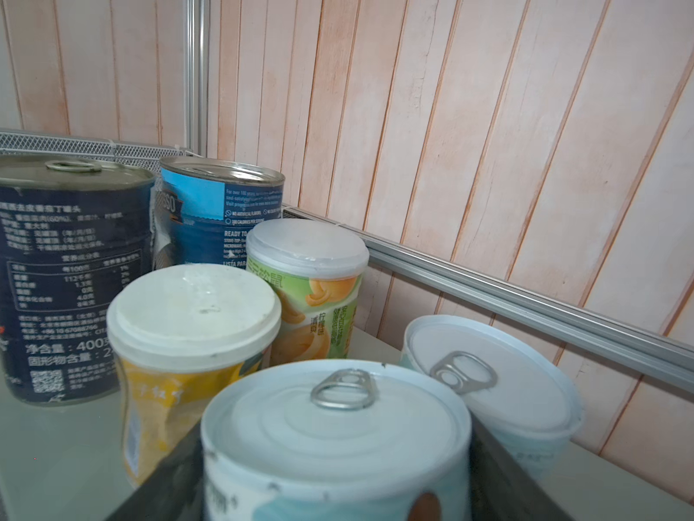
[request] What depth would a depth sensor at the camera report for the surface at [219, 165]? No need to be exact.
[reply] About 0.21 metres from the camera.
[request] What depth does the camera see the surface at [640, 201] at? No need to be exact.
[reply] Looks like 0.29 metres.
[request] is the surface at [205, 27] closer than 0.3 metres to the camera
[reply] No.
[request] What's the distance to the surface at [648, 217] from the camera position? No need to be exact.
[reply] It's 0.29 metres away.
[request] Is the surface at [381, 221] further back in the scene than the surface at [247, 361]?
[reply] Yes.
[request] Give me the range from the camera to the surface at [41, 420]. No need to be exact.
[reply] Looks like 0.13 metres.
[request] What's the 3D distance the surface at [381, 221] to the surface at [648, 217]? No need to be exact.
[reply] That's roughly 0.28 metres.
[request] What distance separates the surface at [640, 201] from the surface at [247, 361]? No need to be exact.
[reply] It comes to 0.38 metres.
